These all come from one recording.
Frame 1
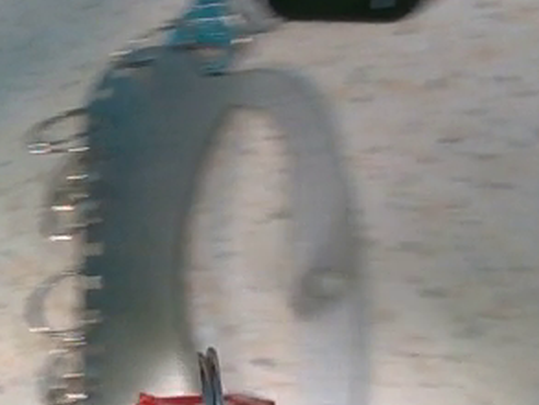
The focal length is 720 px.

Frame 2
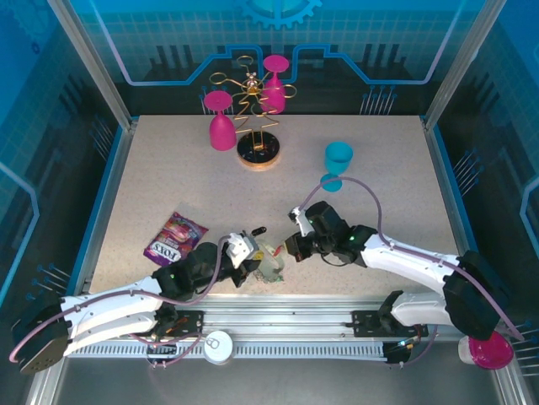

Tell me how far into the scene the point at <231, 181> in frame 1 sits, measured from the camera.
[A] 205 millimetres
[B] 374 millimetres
[A] 205 millimetres
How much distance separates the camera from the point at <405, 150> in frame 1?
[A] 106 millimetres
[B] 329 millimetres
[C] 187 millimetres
[C] 187 millimetres
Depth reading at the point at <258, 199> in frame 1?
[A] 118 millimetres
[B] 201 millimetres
[B] 201 millimetres
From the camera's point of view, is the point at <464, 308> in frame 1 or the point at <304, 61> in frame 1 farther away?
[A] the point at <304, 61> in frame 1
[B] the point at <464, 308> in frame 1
[A] the point at <304, 61> in frame 1
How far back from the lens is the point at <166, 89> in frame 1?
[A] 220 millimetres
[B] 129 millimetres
[A] 220 millimetres
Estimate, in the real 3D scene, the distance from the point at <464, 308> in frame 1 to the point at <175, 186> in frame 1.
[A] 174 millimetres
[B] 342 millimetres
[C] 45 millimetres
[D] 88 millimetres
[D] 88 millimetres
